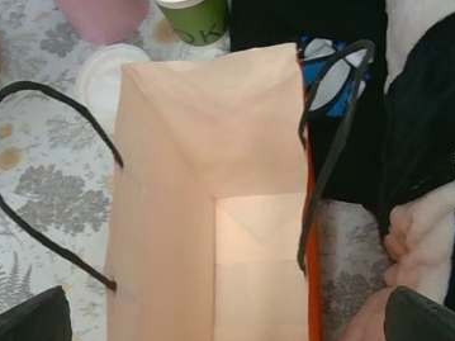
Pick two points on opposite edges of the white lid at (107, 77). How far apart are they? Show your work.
Real size ~ 8.5 cm
Edges: (90, 111), (125, 45)
Apparent size = sqrt((125 - 90)**2 + (111 - 45)**2) = 75 px
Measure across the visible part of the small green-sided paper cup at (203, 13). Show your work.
Real size ~ 6.6 cm
Edges: (169, 22), (227, 7)
Apparent size = sqrt((227 - 169)**2 + (22 - 7)**2) = 60 px
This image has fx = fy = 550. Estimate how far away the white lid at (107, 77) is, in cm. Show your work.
Distance = focal length * real size / apparent size = 550 * 8.5 / 75 = 62.3 cm
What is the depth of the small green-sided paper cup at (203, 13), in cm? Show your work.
Distance = focal length * real size / apparent size = 550 * 6.6 / 60 = 60.5 cm
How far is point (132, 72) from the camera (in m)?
0.35
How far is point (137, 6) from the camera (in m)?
0.66
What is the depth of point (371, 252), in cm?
54.8
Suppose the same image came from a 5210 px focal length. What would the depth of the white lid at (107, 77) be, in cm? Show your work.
Distance = focal length * real size / apparent size = 5210 * 8.5 / 75 = 590.5 cm
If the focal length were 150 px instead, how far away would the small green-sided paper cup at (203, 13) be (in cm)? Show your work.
Distance = focal length * real size / apparent size = 150 * 6.6 / 60 = 16.5 cm
